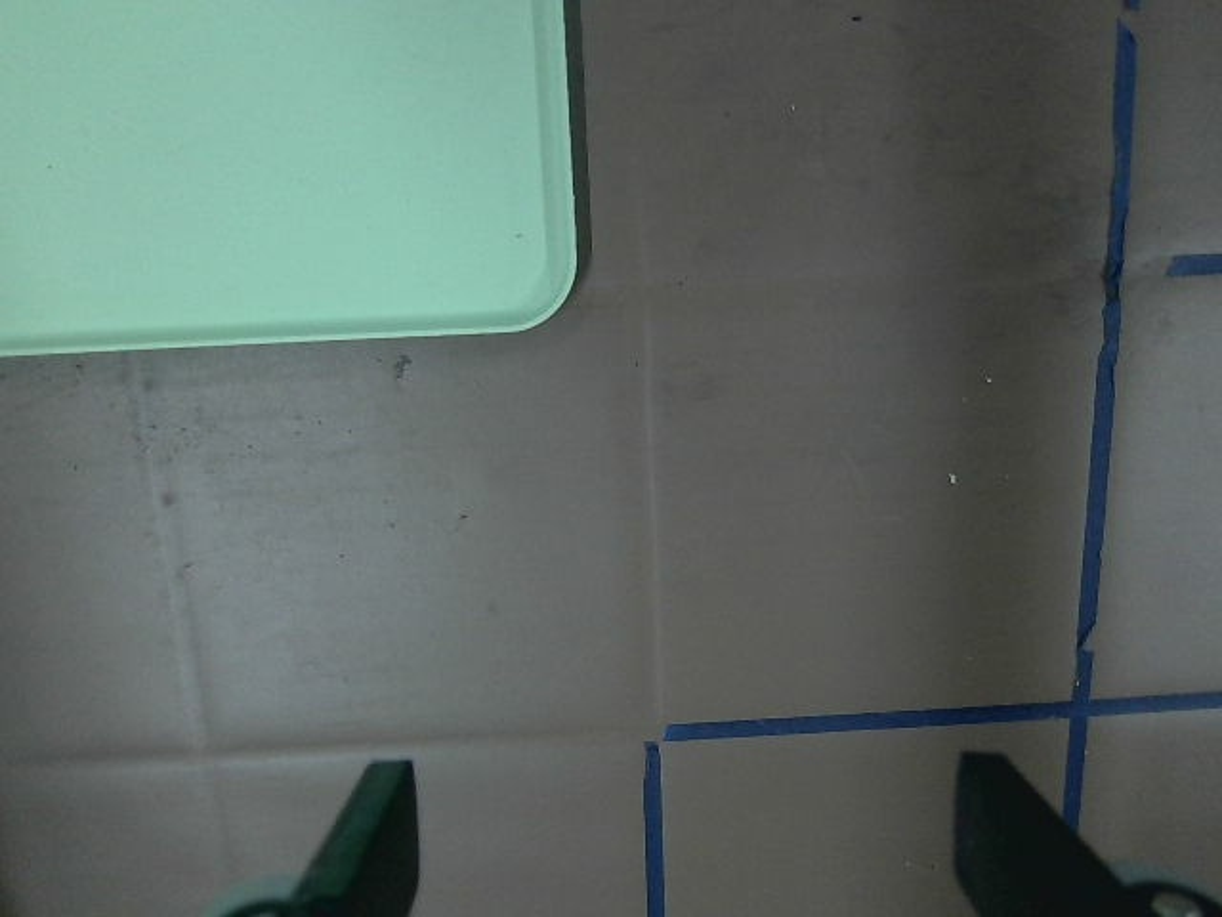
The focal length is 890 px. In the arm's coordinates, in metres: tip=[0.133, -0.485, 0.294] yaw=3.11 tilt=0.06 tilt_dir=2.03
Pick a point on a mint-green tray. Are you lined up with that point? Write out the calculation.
Mint-green tray: at (231, 170)
Going straight down, the gripper lands at: (627, 485)
Error right in the image ~ -0.180 m
Error up in the image ~ 0.154 m
Image right, in the arm's axes = (cos(yaw), sin(yaw)) = (cos(3.11), sin(3.11)) = (-1.000, 0.032)
Image up, in the arm's axes = (-sin(yaw), cos(yaw)) = (-0.032, -1.000)
Move = error right * image right + error up * image up = -0.180 * (-1.000, 0.032) + 0.154 * (-0.032, -1.000) = (0.175, -0.160) m
Goal = tip + move = (0.133, -0.485) + (0.175, -0.160) = (0.308, -0.645) m
Distance to move = sqrt(0.175**2 + (-0.160)**2) = 0.237 m
Lined up (within 0.02 m)? 0.237 >= 0.02, so no
